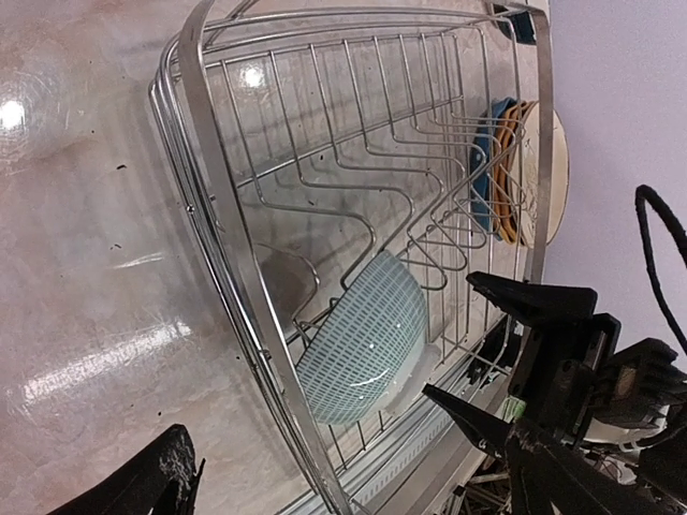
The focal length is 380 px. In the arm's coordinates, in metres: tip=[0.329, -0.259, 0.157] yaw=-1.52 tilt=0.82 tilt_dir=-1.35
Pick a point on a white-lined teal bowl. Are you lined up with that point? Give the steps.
White-lined teal bowl: at (373, 333)
Going straight down, the gripper lands at: (151, 293)
Offset right in the picture ≈ 0.066 m
Offset up in the picture ≈ -0.010 m
Picture right, in the arm's axes = (cos(yaw), sin(yaw)) = (cos(-1.52), sin(-1.52)) = (0.051, -0.999)
Picture up, in the arm's axes = (-sin(yaw), cos(yaw)) = (0.999, 0.051)
Move = offset right × picture right + offset up × picture up = 0.066 × (0.051, -0.999) + (-0.010) × (0.999, 0.051) = (-0.007, -0.066) m
Target = tip + move = (0.329, -0.259) + (-0.007, -0.066) = (0.322, -0.325) m
Length of the move = √((-0.007)² + (-0.066)²) = 0.066 m
Lined up (within 0.02 m)? 0.066 ≥ 0.02, so no
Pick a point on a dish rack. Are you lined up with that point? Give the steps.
Dish rack: at (318, 128)
Going straight down, the gripper lands at: (151, 293)
Offset right in the picture ≈ 0.128 m
Offset up in the picture ≈ 0.082 m
Picture right, in the arm's axes = (cos(yaw), sin(yaw)) = (cos(-1.52), sin(-1.52)) = (0.051, -0.999)
Picture up, in the arm's axes = (-sin(yaw), cos(yaw)) = (0.999, 0.051)
Move = offset right × picture right + offset up × picture up = 0.128 × (0.051, -0.999) + 0.082 × (0.999, 0.051) = (0.088, -0.124) m
Target = tip + move = (0.329, -0.259) + (0.088, -0.124) = (0.417, -0.383) m
Length of the move = √(0.088² + (-0.124)²) = 0.152 m
Lined up (within 0.02 m)? 0.152 ≥ 0.02, so no
